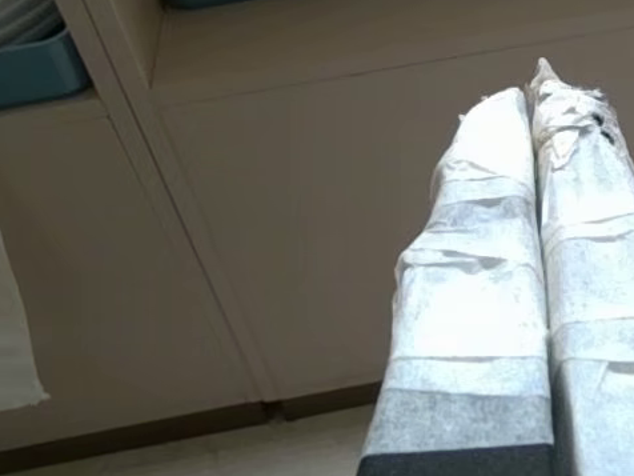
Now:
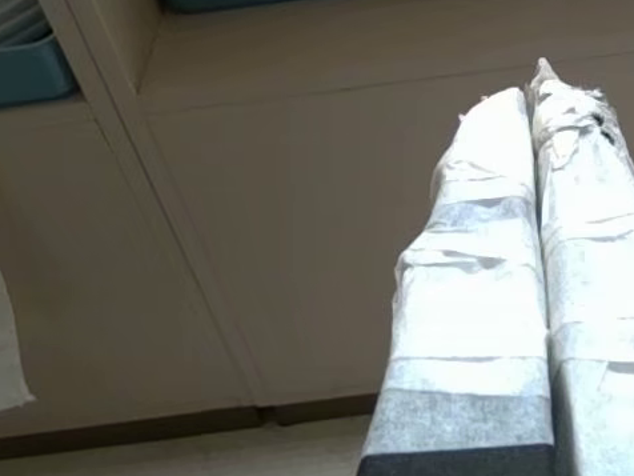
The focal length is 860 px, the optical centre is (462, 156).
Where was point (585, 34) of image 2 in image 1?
[578, 12]
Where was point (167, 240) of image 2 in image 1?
[176, 235]
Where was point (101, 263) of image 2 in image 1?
[110, 261]
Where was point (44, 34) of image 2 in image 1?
[55, 30]
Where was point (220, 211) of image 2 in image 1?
[230, 202]
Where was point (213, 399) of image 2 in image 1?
[220, 396]
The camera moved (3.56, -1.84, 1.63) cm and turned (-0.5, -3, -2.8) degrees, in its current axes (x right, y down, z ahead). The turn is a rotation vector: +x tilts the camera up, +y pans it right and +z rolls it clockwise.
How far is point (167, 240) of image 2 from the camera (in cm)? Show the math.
Match in image 1: (176, 235)
Lens distortion: small
Corrected for the turn = (176, 235) rotated by (0.5, 3, 2.8) degrees = (222, 214)
Disparity in x = 222 - 167 = 55 px
Pixels from centre = 222 - 462 = -240 px
Depth = (focal length × move right - pixels from centre × move ahead) / disparity = (860 × 3.56 - (-240) × 1.63) / 55 = (3061.6 - (-391.2)) / 55 = 3452.8 / 55 = 62.8 cm
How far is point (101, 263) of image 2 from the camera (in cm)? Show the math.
Match in image 1: (110, 261)
Lens distortion: small
Corrected for the turn = (110, 261) rotated by (0.5, 3, 2.8) degrees = (157, 236)
Disparity in x = 157 - 101 = 56 px
Pixels from centre = 157 - 462 = -305 px
Depth = (focal length × move right - pixels from centre × move ahead) / disparity = (860 × 3.56 - (-305) × 1.63) / 56 = (3061.6 - (-497.15)) / 56 = 3558.75 / 56 = 63.5 cm
